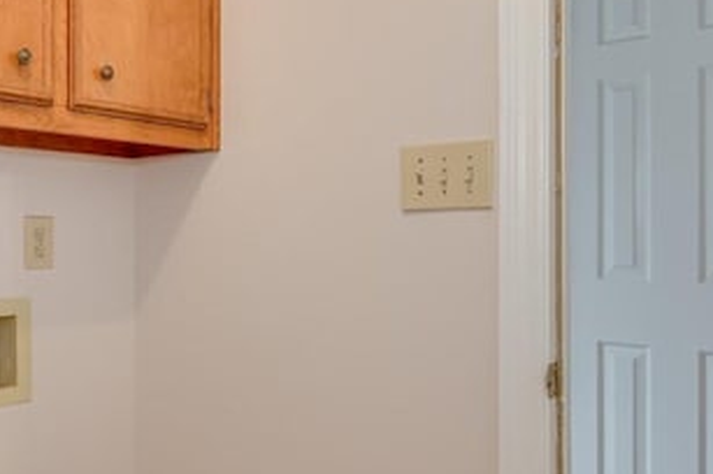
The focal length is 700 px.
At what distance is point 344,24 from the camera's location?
1.50 meters

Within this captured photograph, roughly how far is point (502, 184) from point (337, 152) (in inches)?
14.2

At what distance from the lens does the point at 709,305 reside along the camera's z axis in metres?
2.26

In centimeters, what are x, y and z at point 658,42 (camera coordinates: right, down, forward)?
(86, -58, 230)

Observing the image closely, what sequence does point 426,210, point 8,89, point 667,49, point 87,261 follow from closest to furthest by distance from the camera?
point 8,89
point 426,210
point 87,261
point 667,49

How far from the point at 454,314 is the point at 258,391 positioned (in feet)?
1.69

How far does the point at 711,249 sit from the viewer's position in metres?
2.25

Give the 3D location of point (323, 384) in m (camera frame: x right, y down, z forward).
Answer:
(-0.08, 0.32, 1.55)

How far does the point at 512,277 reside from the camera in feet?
4.37

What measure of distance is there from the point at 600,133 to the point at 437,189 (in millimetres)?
1180

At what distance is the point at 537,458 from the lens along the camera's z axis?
1325mm

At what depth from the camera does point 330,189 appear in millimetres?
1528

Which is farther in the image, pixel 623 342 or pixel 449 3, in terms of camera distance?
pixel 623 342

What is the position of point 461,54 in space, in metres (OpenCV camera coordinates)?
(0.19, -0.35, 1.38)

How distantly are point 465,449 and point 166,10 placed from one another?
1.11m

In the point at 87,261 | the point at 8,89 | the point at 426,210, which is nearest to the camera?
the point at 8,89

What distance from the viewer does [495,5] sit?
1340 millimetres

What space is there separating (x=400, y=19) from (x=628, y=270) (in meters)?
1.29

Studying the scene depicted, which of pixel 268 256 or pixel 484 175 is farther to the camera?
pixel 268 256

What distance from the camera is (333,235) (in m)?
1.53

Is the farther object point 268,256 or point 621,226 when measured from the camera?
point 621,226

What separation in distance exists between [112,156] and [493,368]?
105 cm

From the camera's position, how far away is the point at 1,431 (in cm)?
150
